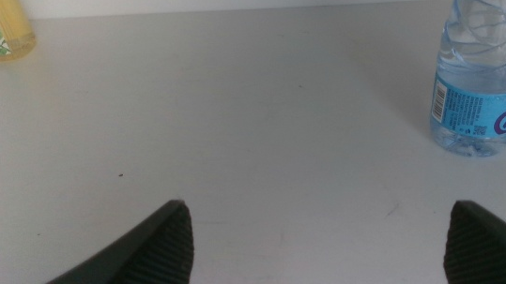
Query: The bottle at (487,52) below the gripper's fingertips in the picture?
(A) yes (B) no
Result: (B) no
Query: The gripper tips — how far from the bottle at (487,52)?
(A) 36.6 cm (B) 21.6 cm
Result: (B) 21.6 cm
